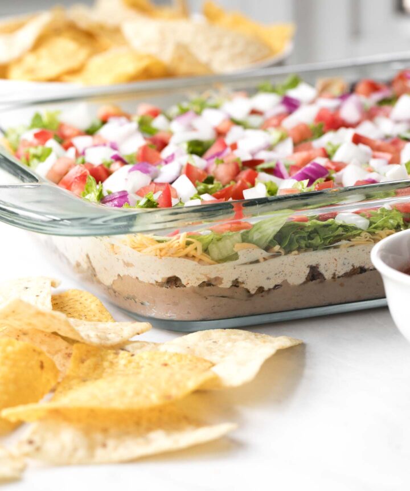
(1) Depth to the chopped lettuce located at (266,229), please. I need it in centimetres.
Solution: 38.5 cm
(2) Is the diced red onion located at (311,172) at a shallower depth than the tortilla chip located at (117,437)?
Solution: No
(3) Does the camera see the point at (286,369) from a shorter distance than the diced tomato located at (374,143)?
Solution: Yes
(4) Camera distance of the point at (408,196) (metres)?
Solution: 0.394 m
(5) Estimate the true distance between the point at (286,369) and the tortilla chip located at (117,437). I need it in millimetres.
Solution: 72 mm
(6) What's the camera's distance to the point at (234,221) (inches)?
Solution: 15.0 in
